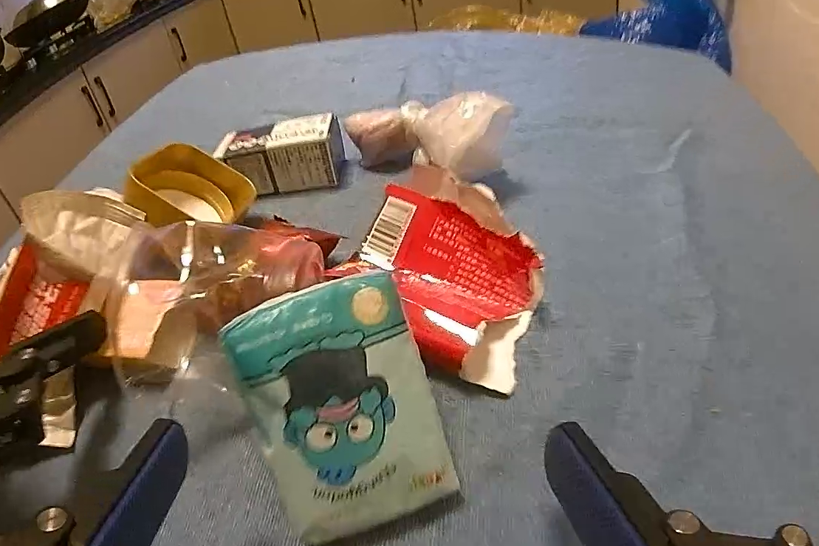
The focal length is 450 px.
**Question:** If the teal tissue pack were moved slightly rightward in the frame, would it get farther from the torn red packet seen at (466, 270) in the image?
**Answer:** No.

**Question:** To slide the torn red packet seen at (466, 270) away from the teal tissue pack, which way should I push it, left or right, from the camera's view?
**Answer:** Right.

